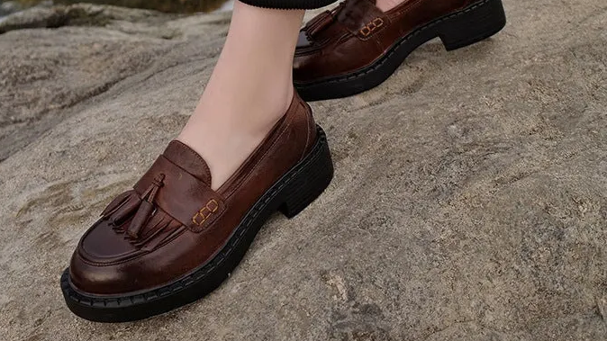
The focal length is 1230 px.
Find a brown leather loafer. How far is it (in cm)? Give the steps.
Location: (191, 223)
Endpoints: (69, 304), (323, 137)
Apparent span = √((323 − 69)² + (304 − 137)²) = 304 px
Physical span ≈ 23.8 cm
Distance = focal length × physical span ÷ apparent span = 1230 × 23.8 ÷ 304 = 96.3 cm
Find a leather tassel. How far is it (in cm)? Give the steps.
Location: (145, 209)
Endpoints: (130, 238), (162, 173)
Apparent span = √((162 − 130)² + (238 − 173)²) = 72 px
Physical span ≈ 5.7 cm
Distance = focal length × physical span ÷ apparent span = 1230 × 5.7 ÷ 72 = 97.4 cm
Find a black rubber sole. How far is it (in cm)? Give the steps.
Location: (226, 258)
Endpoints: (96, 320), (331, 169)
Apparent span = √((331 − 96)² + (320 − 169)²) = 279 px
Physical span ≈ 22.0 cm
Distance = focal length × physical span ÷ apparent span = 1230 × 22.0 ÷ 279 = 97.0 cm
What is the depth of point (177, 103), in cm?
126.7
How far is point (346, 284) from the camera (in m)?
0.941
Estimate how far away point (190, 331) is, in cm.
93.8
